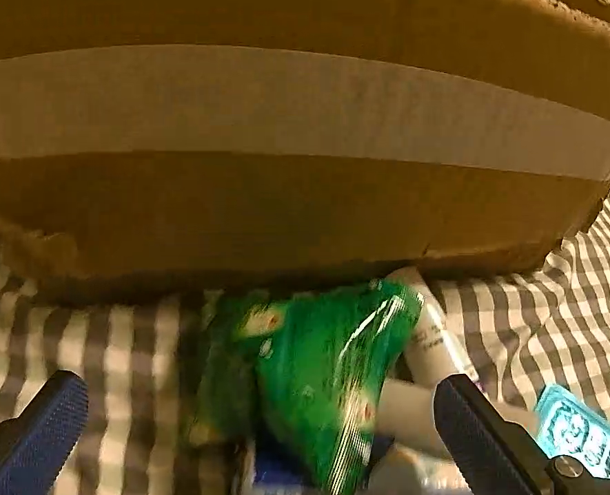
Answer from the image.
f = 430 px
Input: From this vantage point, how far off is point (74, 9)? A rough figure will do.
Output: 69 mm.
Input: Depth of point (593, 384) from the viewer? A rough figure will do.
Output: 184 mm.
Input: What depth does the camera see point (444, 113) at? A rough figure will do.
Output: 113 mm.
Input: Would you say point (6, 16) or point (258, 446) is farther from the camera?
Output: Point (258, 446).
Input: How far into the scene is point (470, 104), counting from the camera? A rough figure will do.
Output: 112 mm.
Input: Quick one: depth of point (259, 341)? A rough figure will do.
Output: 119 mm.
Input: What's the 3D distance point (74, 9) to point (593, 384)? A rough figure will do.
Output: 267 mm.
Input: What distance is there between point (258, 446) and point (6, 16)? A rough figure will do.
Output: 125 mm.
